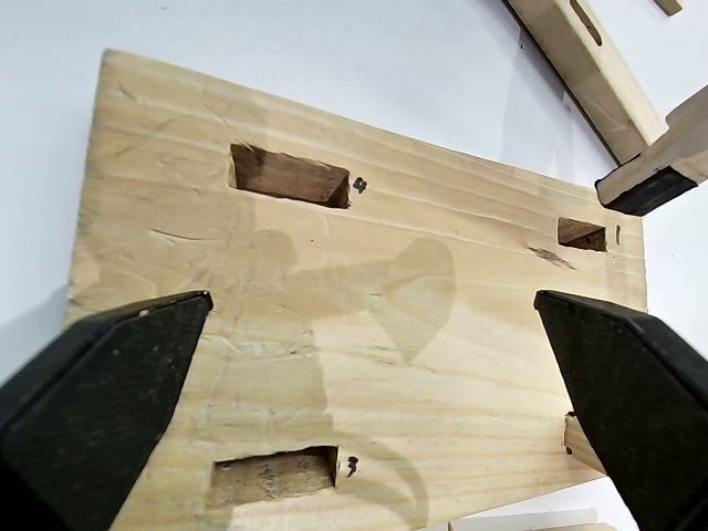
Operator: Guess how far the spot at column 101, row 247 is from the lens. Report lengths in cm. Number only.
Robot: 9.9
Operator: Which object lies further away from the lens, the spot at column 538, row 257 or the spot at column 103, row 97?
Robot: spot at column 538, row 257
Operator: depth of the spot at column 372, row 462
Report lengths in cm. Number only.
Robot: 12.3
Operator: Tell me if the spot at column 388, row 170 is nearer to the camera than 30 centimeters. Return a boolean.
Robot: True
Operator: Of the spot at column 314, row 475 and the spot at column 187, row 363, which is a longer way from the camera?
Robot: spot at column 314, row 475
